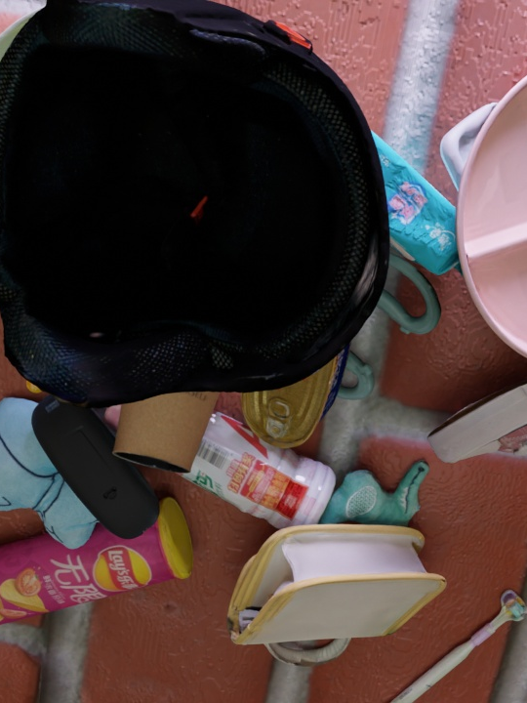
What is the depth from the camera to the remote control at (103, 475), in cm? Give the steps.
Edge pixels: (45, 397), (143, 533)
True span across the view ≈ 13.3 cm
Span in pixels = √((143 − 45)² + (533 − 397)²) = 168 px
Focal length ≈ 900 px
Distance from the camera = focal length × true span / span in pixels = 900 × 13.3 / 168 = 71.2 cm
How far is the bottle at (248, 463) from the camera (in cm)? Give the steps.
Edge pixels: (199, 446), (325, 508)
True span across the view ≈ 11.8 cm
Span in pixels = √((325 − 199)² + (508 − 446)²) = 140 px
Distance from the camera = focal length × true span / span in pixels = 900 × 11.8 / 140 = 75.9 cm
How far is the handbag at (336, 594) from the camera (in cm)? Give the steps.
Edge pixels: (228, 628), (423, 543)
True span across the view ≈ 18.3 cm
Span in pixels = √((423 − 228)² + (628 − 543)²) = 213 px
Distance from the camera = focal length × true span / span in pixels = 900 × 18.3 / 213 = 77.3 cm
